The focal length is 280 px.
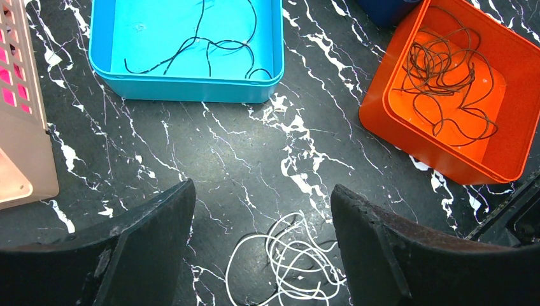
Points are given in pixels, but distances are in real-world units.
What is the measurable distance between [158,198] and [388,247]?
0.291 ft

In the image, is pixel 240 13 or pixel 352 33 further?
pixel 352 33

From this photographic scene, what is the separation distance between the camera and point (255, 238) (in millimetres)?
302

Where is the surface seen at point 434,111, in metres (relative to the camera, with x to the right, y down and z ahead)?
(0.227, -0.059, 0.366)

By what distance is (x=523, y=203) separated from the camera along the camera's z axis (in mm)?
368

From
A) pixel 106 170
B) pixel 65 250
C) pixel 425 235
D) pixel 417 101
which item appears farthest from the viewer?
pixel 417 101

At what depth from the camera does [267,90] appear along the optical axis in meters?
0.293

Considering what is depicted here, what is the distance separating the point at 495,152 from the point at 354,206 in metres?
0.356

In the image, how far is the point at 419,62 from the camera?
37.1cm

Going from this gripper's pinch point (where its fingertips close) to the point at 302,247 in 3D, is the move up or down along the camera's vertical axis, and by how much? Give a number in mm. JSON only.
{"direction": "down", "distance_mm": 85}

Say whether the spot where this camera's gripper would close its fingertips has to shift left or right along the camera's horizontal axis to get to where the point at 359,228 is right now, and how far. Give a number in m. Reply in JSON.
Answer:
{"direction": "right", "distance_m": 0.038}

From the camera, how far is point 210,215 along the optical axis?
11.72 inches

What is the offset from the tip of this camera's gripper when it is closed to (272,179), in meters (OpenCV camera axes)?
(0.011, 0.009, 0.166)

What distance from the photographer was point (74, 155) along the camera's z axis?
0.928 ft

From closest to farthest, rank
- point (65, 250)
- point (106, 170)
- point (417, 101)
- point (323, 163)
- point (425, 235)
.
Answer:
point (65, 250) < point (425, 235) < point (106, 170) < point (323, 163) < point (417, 101)

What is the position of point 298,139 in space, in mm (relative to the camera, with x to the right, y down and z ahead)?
(40, -19, 329)

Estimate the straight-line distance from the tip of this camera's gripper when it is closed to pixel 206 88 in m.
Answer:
0.165

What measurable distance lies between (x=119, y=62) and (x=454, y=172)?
0.417 metres

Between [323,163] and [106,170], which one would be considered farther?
[323,163]

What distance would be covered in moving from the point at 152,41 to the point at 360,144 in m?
0.275

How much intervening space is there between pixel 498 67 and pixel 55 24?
1.875 ft

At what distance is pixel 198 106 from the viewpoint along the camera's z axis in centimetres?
31.4

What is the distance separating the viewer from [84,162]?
11.16 inches

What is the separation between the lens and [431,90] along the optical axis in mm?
358

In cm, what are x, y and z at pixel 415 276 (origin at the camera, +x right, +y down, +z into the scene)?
(3.6, 2.9, 6.6)

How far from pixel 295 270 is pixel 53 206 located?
259 mm

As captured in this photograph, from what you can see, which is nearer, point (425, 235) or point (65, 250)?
point (65, 250)
